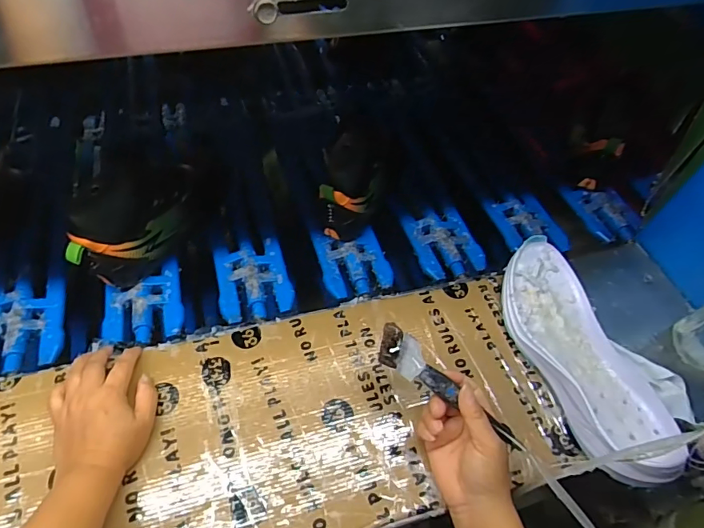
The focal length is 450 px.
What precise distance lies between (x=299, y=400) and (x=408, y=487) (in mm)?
136

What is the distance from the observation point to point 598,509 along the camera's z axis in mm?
605

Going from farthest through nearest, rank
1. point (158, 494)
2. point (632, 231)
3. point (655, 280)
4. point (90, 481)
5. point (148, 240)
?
point (632, 231), point (655, 280), point (148, 240), point (158, 494), point (90, 481)

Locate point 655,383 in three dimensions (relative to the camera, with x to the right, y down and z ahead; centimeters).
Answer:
(33.1, 13.1, 50.7)

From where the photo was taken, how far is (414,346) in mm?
439

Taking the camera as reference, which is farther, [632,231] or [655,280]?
[632,231]

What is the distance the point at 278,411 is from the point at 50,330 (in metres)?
0.307

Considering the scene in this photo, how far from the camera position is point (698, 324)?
530 millimetres

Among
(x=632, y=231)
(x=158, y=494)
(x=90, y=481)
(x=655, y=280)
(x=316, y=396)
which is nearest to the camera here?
(x=90, y=481)

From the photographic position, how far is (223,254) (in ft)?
2.067

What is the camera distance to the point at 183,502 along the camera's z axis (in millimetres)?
411

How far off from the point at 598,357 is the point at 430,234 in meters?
0.269

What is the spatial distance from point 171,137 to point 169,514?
34.23 inches

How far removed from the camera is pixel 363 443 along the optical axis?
1.497 ft

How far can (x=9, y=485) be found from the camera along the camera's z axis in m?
0.406

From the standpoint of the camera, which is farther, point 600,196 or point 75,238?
point 600,196

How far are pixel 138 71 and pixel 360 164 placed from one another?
0.534 m

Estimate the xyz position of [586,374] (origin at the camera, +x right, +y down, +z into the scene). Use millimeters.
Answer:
(253, 120, 501)

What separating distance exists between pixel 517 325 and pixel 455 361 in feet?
0.273

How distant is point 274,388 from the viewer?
1.578ft

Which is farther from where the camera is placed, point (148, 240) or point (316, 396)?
point (148, 240)

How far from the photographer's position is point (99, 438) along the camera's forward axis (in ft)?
1.299

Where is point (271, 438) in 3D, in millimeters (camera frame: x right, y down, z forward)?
(-81, 175, 451)
